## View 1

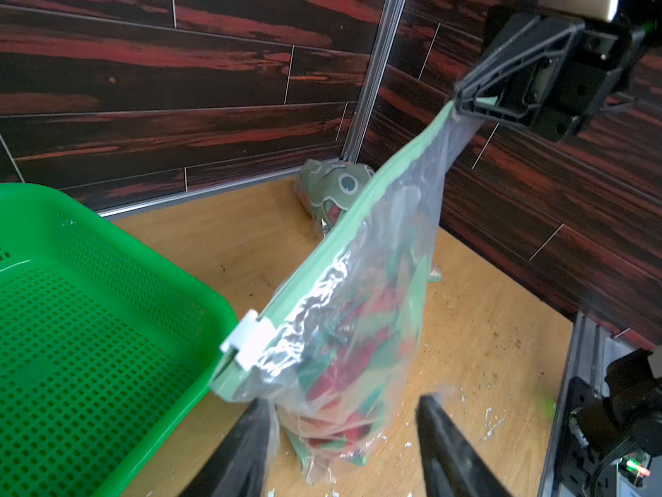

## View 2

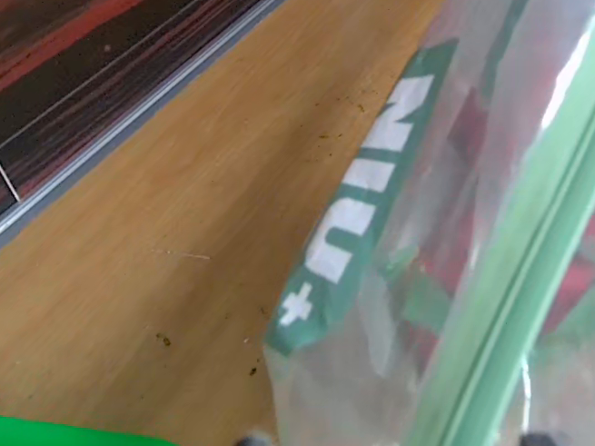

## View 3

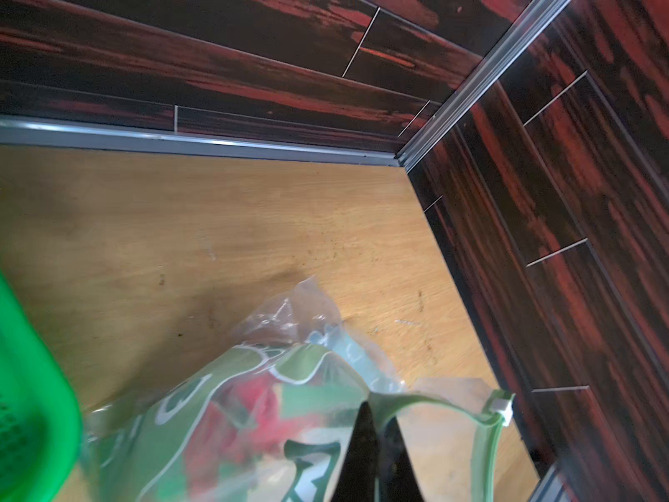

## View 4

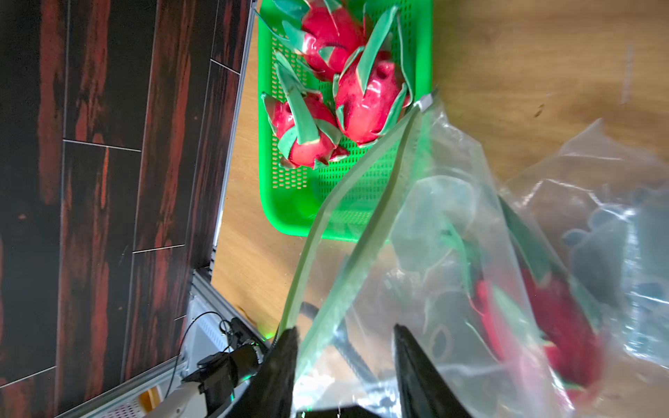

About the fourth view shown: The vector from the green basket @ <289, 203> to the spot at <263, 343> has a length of 33.4 cm.
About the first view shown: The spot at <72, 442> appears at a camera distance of 27.1 cm.
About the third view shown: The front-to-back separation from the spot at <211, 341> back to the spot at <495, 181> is 17.7 cm.
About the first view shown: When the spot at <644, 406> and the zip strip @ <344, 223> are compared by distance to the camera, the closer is the zip strip @ <344, 223>.
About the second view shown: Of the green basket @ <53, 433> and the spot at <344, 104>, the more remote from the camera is the spot at <344, 104>.
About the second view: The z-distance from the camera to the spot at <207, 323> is 43.2 cm.
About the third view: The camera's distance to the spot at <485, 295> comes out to 60.2 cm.
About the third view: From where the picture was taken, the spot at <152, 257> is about 38.7 cm away.
